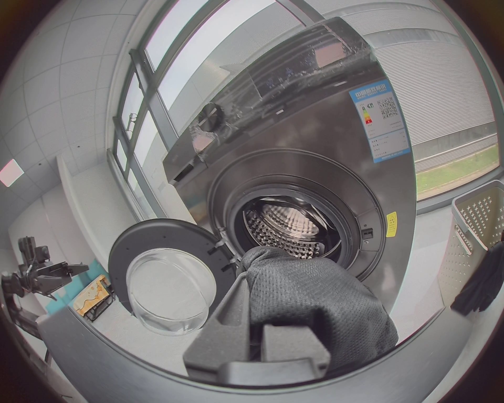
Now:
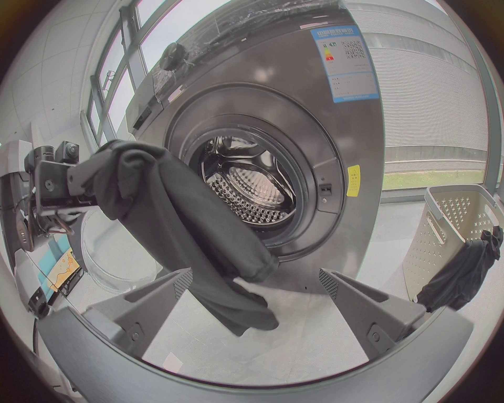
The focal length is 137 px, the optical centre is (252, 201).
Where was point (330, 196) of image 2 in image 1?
[372, 238]
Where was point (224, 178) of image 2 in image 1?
[260, 217]
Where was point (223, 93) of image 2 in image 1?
[269, 156]
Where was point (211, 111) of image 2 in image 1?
[258, 172]
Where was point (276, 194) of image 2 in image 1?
[310, 225]
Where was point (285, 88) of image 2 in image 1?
[329, 152]
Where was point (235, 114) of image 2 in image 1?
[282, 175]
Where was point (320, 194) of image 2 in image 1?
[363, 237]
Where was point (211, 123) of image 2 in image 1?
[257, 182]
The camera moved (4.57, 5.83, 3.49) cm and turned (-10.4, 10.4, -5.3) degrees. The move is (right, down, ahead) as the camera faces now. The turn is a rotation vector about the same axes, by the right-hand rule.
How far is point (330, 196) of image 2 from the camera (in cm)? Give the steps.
In image 1: (372, 238)
Lens distortion: too large to triangulate
Depth ≈ 22.5 cm
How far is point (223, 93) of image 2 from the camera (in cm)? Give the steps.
In image 1: (269, 156)
Lens distortion: too large to triangulate
Depth ≈ 18.8 cm
